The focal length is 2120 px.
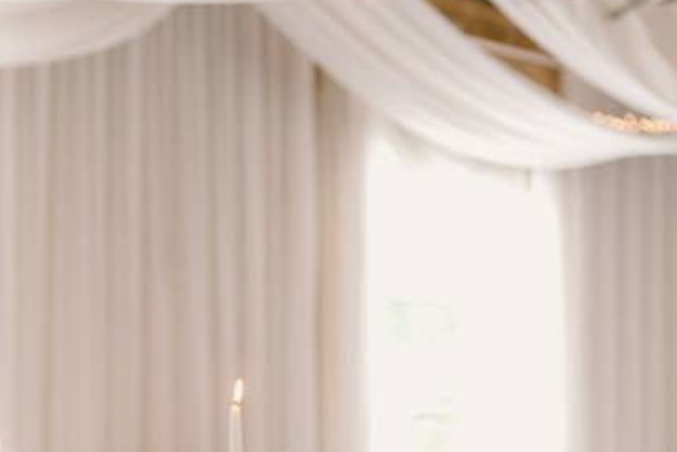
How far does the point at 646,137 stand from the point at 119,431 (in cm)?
345

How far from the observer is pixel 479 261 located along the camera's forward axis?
14.6 meters

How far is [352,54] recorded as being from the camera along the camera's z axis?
37.6 ft

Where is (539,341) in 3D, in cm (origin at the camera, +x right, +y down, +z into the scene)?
(139, 80, 1485)

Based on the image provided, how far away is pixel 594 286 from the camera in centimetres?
1520

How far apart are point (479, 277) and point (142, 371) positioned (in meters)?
3.27

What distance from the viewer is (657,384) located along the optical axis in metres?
15.6

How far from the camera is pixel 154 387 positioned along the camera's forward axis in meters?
12.1

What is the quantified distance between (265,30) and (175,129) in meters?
0.99

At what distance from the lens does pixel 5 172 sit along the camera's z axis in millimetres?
11357

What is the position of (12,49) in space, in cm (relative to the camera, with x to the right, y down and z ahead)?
(-159, -86, 1022)

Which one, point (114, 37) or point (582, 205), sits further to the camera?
point (582, 205)

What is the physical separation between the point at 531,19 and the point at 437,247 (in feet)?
14.7

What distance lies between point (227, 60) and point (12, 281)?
2190 millimetres

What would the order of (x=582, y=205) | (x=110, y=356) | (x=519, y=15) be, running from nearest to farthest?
(x=519, y=15), (x=110, y=356), (x=582, y=205)

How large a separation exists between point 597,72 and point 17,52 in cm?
284

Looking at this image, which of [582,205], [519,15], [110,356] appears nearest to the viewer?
[519,15]

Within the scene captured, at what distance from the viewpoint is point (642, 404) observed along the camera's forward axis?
15508 millimetres

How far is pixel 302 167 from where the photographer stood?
13.1 meters

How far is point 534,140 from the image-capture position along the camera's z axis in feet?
41.4

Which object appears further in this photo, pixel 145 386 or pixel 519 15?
pixel 145 386

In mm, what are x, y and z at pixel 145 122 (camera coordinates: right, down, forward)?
(-1123, -604, 12301)

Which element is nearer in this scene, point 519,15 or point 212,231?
point 519,15
